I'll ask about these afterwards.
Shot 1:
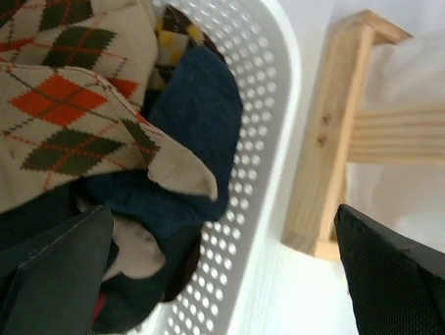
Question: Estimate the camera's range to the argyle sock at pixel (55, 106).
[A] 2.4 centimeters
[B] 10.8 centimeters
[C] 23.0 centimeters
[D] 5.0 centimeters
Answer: [C]

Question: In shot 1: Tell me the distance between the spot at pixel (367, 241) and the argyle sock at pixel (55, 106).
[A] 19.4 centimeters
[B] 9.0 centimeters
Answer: [A]

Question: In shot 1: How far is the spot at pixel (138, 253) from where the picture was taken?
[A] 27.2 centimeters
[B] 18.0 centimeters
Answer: [A]

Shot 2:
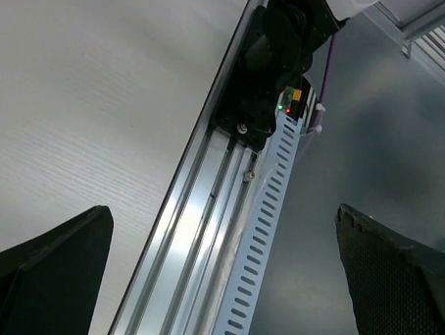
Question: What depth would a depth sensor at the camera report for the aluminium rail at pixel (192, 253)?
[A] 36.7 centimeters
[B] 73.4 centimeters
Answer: [A]

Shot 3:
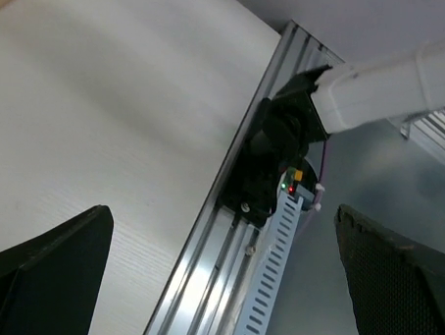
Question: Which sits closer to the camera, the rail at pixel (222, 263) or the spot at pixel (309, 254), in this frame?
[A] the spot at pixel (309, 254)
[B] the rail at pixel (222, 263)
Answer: [B]

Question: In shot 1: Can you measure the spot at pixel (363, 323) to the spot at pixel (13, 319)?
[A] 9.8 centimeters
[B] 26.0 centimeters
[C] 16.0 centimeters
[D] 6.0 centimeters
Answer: [A]

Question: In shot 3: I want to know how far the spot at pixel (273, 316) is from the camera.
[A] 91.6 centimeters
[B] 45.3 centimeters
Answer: [B]

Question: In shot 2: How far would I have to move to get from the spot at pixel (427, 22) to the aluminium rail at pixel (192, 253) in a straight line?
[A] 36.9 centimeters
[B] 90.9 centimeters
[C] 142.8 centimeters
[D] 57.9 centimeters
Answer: [D]

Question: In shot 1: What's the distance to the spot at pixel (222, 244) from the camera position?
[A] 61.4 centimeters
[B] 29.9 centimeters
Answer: [B]

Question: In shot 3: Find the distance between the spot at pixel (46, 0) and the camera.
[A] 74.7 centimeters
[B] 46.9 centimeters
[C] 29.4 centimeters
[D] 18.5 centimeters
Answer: [B]

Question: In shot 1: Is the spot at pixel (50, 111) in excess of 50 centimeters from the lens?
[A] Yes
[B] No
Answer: [B]

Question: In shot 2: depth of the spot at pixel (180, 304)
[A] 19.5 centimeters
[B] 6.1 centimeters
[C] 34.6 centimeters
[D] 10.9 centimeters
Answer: [C]

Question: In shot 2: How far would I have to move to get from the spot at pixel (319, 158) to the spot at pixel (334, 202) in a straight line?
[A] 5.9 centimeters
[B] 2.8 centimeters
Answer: [A]

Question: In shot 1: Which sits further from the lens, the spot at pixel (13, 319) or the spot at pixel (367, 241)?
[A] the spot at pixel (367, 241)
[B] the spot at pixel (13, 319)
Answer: [A]

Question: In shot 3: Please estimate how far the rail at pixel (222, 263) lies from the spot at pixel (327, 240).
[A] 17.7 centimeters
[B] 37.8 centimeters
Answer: [A]

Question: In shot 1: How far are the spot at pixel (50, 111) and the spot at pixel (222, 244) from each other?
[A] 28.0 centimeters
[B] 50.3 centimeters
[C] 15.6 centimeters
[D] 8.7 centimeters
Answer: [C]

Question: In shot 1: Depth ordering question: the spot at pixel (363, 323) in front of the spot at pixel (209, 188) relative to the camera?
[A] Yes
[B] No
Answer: [A]

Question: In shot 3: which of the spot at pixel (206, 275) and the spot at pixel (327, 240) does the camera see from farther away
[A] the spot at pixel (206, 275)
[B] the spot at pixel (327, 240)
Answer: [B]

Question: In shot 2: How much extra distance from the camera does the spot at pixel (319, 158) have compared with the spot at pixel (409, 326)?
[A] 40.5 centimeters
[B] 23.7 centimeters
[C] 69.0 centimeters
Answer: [A]

